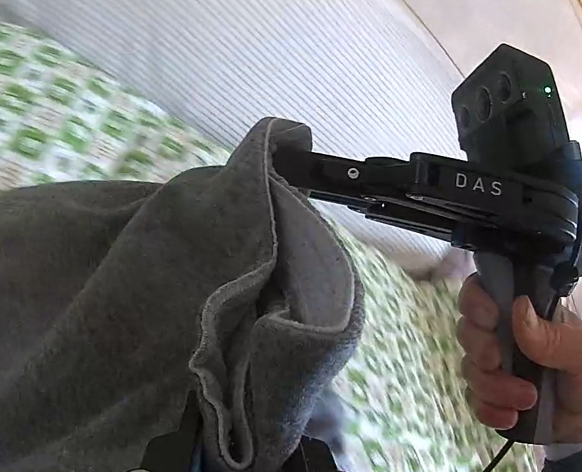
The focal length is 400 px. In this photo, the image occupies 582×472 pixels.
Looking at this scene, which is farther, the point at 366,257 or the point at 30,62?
the point at 366,257

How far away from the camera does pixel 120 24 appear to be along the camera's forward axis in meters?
0.464

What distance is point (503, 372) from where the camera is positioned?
7.18 inches

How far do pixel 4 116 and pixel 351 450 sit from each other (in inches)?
17.96

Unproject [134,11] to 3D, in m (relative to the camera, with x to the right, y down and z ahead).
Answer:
(-0.197, -0.317, 0.456)

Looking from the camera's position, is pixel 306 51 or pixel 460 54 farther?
pixel 460 54

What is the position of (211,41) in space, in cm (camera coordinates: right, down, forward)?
(-10.2, -28.0, 51.5)

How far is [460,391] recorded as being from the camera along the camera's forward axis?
0.684m

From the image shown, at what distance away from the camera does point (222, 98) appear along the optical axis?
576 mm

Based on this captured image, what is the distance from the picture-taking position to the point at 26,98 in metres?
0.311

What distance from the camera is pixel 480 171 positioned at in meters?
0.152

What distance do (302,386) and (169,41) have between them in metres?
0.543

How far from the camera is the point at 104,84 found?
41.2 cm

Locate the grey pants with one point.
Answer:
(87,329)

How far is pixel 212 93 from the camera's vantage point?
22.32 inches

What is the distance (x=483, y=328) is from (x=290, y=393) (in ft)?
0.476

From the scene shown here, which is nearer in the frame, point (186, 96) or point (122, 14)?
point (122, 14)

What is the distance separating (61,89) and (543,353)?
0.460 m
